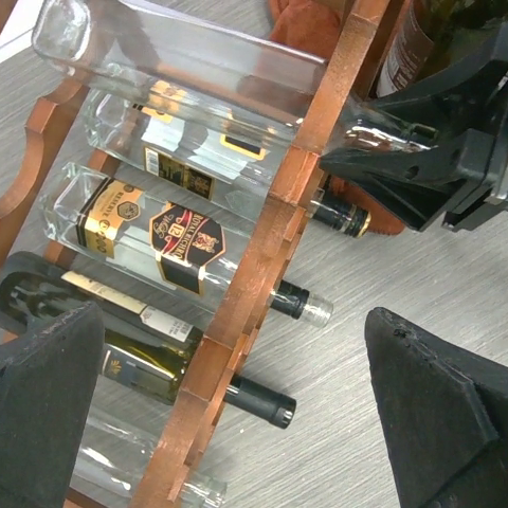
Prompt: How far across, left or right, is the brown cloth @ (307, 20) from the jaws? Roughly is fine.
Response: Right: 7 centimeters

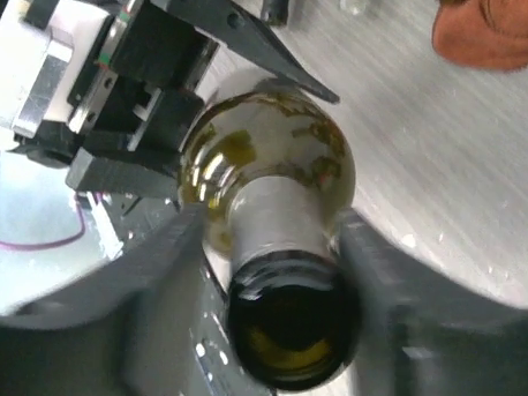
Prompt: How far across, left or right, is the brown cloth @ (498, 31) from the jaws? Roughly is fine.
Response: Right: 18 centimeters

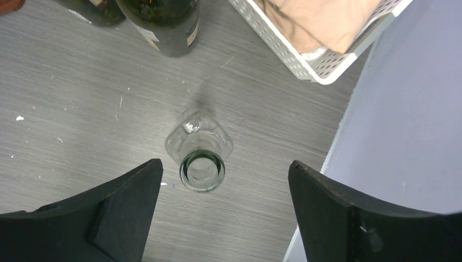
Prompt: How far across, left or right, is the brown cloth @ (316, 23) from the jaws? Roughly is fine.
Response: Right: 13 centimeters

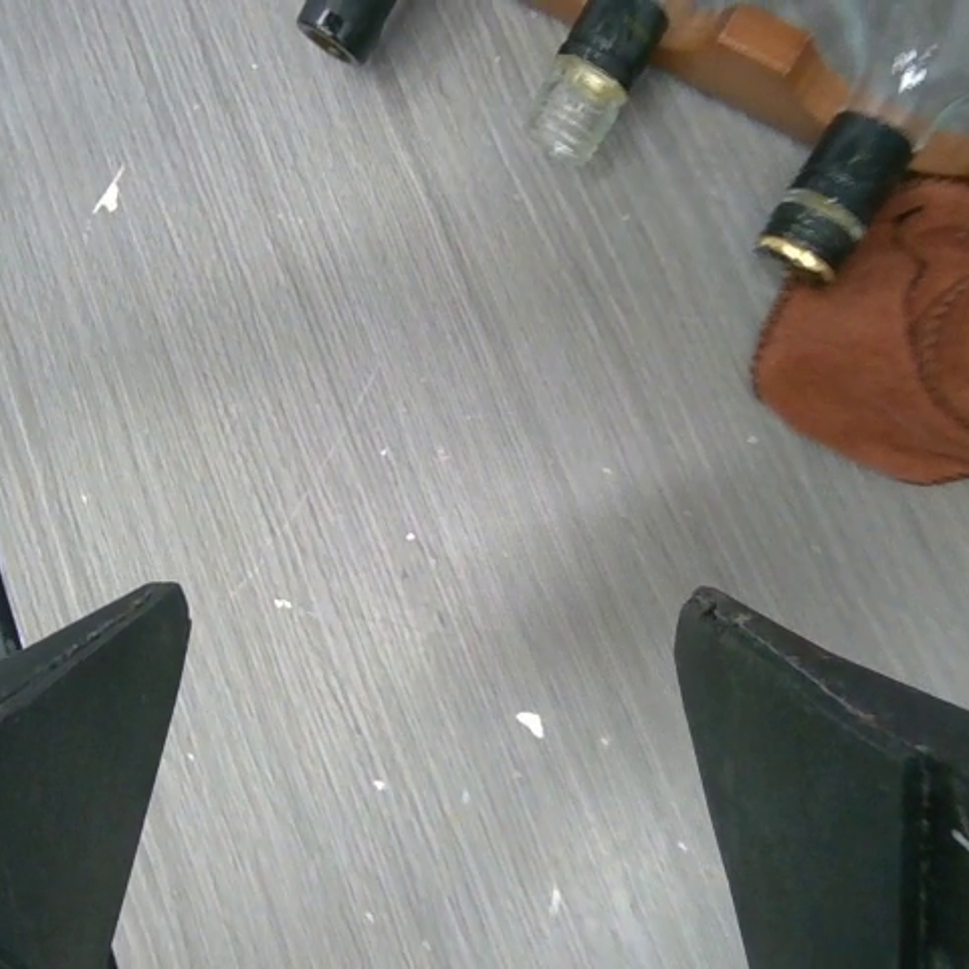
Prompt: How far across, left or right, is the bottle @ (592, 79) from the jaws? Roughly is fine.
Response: Right: 6 centimeters

